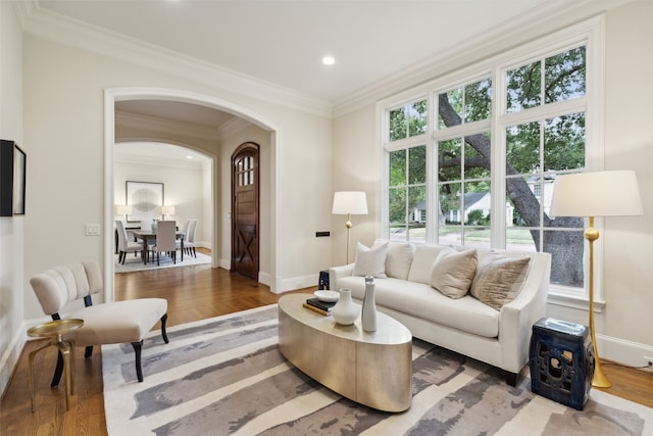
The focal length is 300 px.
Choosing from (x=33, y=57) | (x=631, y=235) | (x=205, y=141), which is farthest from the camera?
(x=205, y=141)

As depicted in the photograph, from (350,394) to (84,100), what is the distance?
369cm

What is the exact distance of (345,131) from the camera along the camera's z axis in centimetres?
491

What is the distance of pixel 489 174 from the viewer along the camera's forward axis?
3254mm

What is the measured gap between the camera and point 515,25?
9.52 feet

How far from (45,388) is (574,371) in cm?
345

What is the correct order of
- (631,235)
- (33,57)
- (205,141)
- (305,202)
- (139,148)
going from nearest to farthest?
1. (631,235)
2. (33,57)
3. (305,202)
4. (205,141)
5. (139,148)

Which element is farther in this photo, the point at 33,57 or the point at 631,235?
the point at 33,57

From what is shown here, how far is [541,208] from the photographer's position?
2.88 meters

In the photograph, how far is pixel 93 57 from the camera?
3109mm

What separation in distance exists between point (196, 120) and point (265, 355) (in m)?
4.92

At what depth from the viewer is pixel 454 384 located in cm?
208

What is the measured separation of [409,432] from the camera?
5.28 ft

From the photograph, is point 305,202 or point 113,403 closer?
point 113,403

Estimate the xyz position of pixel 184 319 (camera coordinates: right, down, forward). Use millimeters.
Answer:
(-1604, 1139, 3363)

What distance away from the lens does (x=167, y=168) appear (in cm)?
969

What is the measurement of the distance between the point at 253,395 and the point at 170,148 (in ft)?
26.1

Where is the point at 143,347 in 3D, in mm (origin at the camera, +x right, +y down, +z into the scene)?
(-1617, 1144, 2635)

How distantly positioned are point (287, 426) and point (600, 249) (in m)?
2.76

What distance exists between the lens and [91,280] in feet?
8.09

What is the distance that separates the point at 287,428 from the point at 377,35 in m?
3.51

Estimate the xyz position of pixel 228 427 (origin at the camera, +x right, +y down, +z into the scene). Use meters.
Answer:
(-0.54, 1.16, 1.65)
